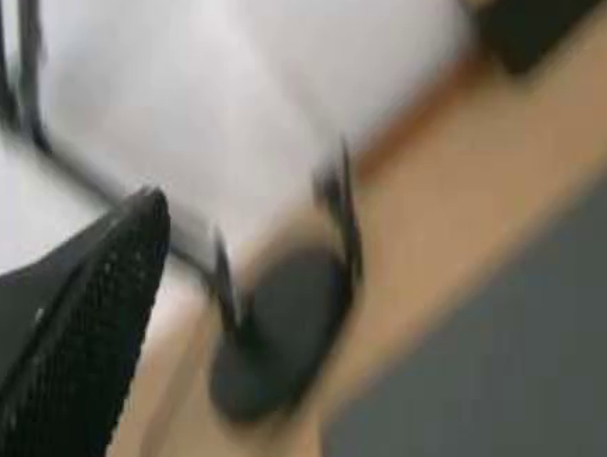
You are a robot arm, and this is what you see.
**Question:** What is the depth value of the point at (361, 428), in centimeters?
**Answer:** Its depth is about 51.7 centimeters.

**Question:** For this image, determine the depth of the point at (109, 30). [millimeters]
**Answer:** Somewhere near 681 millimeters.

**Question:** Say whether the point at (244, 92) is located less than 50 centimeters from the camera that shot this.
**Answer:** no

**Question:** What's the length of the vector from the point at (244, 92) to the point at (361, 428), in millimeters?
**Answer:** Close to 311 millimeters.

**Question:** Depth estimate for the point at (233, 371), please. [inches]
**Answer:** It's roughly 25.1 inches from the lens.

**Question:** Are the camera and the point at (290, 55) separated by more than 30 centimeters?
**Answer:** yes

